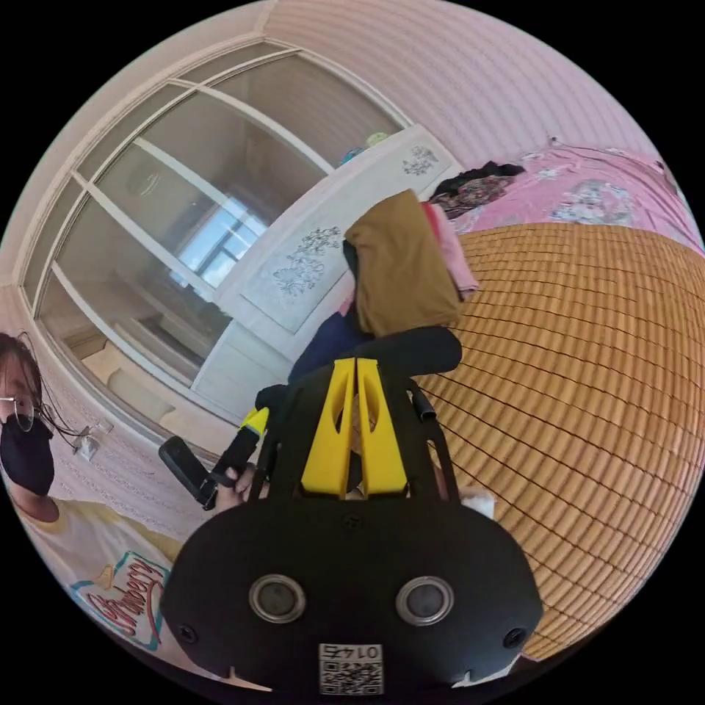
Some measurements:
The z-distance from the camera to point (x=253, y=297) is 85.9 cm.
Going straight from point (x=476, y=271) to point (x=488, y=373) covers 31.3 cm.
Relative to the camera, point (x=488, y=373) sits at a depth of 30.4 cm.
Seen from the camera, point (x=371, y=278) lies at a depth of 45.0 cm.
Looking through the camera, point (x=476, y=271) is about 45.6 cm away.
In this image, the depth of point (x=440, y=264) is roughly 37.4 cm.
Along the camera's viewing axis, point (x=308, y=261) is 88.2 cm out.
